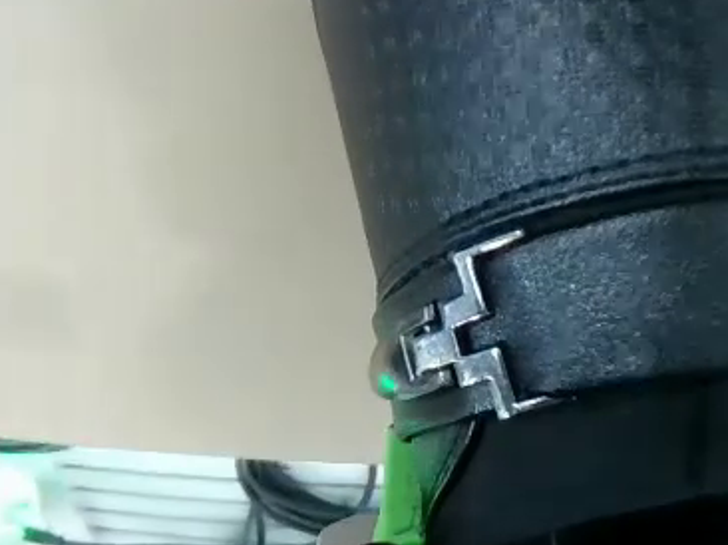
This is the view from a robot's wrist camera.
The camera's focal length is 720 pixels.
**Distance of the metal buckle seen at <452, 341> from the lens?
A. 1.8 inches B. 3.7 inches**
B. 3.7 inches

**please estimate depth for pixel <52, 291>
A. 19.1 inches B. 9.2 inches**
B. 9.2 inches

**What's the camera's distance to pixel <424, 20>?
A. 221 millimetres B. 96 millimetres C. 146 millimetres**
B. 96 millimetres

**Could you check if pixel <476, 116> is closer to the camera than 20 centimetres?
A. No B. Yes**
B. Yes

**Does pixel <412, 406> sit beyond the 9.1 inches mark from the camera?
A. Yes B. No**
B. No

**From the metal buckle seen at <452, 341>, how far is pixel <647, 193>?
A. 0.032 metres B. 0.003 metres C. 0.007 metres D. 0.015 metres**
A. 0.032 metres

